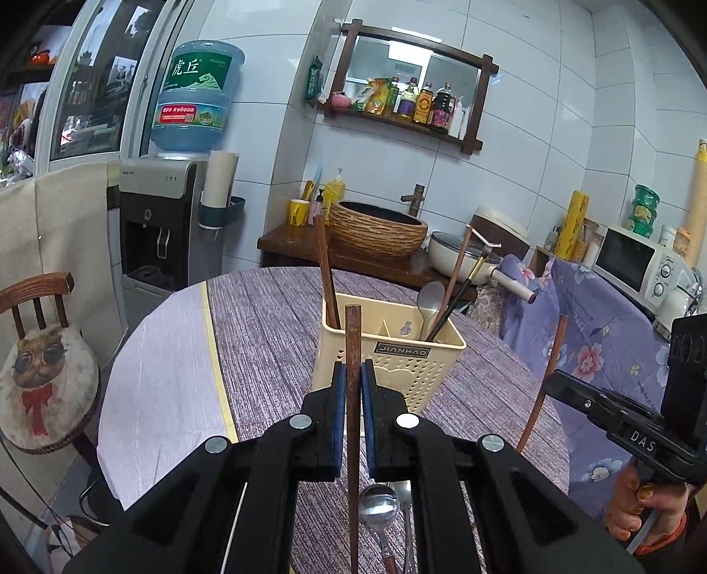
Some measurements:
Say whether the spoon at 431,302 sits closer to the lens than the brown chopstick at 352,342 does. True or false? false
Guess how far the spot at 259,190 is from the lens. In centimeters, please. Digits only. 87.7
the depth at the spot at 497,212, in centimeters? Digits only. 103.4
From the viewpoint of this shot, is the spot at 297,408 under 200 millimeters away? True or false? false
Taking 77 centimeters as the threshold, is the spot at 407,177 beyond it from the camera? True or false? true
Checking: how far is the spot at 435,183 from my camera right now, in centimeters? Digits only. 118.6
